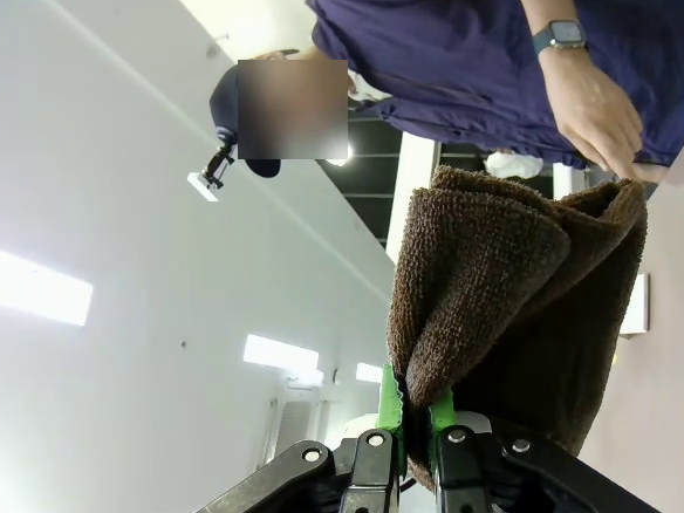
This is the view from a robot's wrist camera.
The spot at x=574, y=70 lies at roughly 0.38 m from the camera.
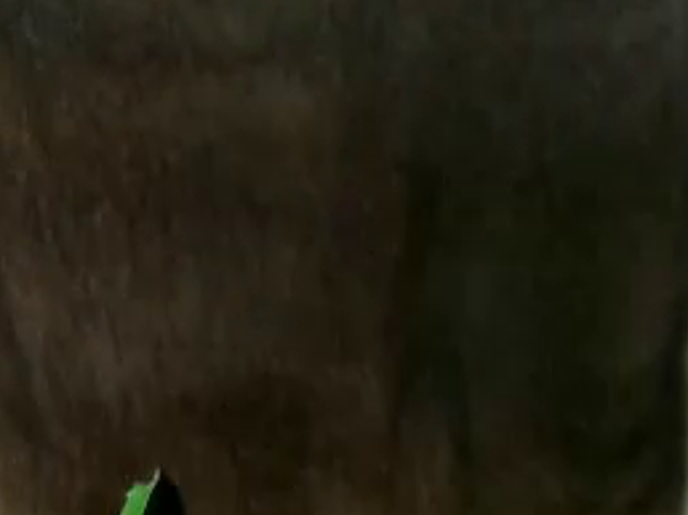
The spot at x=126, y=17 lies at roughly 0.15 m from the camera.
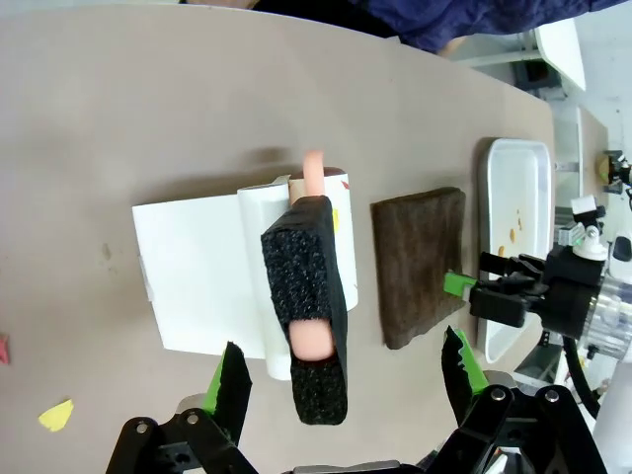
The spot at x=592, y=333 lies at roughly 0.27 m from the camera.
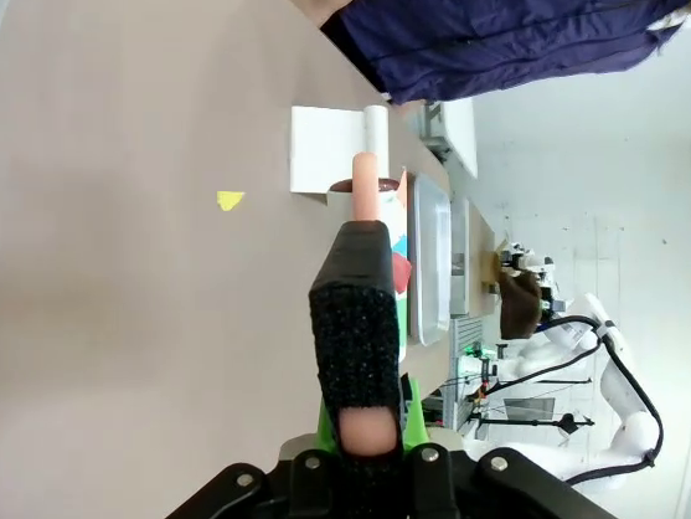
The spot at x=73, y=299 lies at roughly 0.25 m from the camera.
